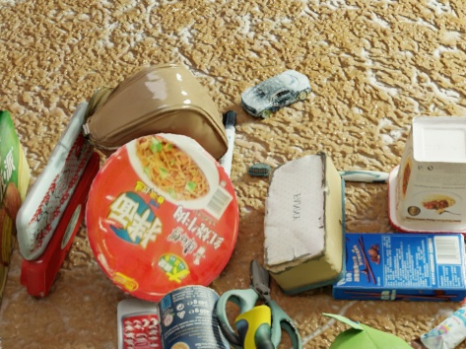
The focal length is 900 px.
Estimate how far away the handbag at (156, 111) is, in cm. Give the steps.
Edges: (86, 121), (224, 130)
Actual span ~ 17.0 cm
Span in pixels = sqrt((224 - 86)**2 + (130 - 121)**2) = 138 px
Depth = focal length * actual span / span in pixels = 900 * 17.0 / 138 = 110.9 cm
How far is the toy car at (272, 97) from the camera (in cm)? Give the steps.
Edges: (243, 109), (308, 78)
Actual span ~ 9.9 cm
Span in pixels = sqrt((308 - 243)**2 + (109 - 78)**2) = 72 px
Depth = focal length * actual span / span in pixels = 900 * 9.9 / 72 = 123.8 cm
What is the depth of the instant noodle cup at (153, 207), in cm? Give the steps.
Edges: (155, 133), (155, 302)
Actual span ~ 19.8 cm
Span in pixels = 302 - 133 = 169 px
Depth = focal length * actual span / span in pixels = 900 * 19.8 / 169 = 105.4 cm
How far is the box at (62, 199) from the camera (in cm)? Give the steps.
Edges: (90, 106), (21, 263)
Actual span ~ 20.4 cm
Span in pixels = sqrt((90 - 21)**2 + (263 - 106)**2) = 171 px
Depth = focal length * actual span / span in pixels = 900 * 20.4 / 171 = 107.4 cm
